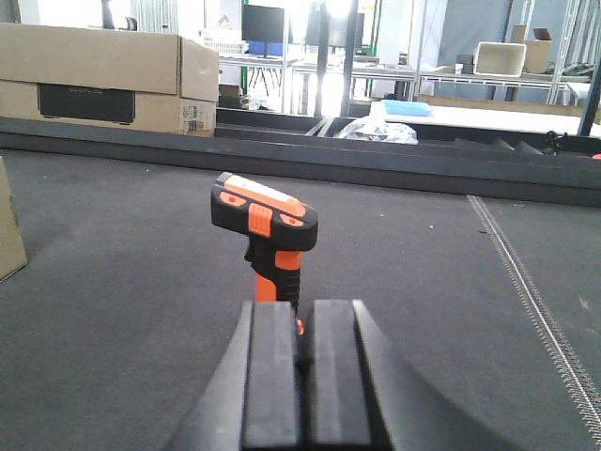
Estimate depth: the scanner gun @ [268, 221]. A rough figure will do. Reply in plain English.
Seen from the camera, the scanner gun @ [268, 221] lies at a depth of 411 mm.

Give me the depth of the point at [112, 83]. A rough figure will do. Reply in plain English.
The depth at the point at [112, 83] is 1094 mm.

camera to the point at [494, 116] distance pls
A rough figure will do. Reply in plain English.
As far as I can tell, the point at [494, 116] is 2320 mm from the camera.

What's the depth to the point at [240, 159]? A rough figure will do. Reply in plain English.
The camera is separated from the point at [240, 159] by 1080 mm.

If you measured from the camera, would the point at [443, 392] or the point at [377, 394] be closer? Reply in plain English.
Between the point at [443, 392] and the point at [377, 394], the one that comes first in depth is the point at [377, 394].

